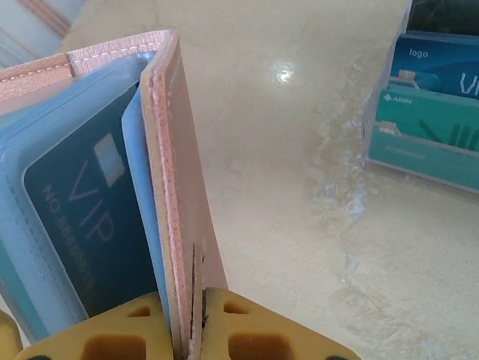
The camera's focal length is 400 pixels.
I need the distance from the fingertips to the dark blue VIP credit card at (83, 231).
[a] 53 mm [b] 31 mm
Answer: b
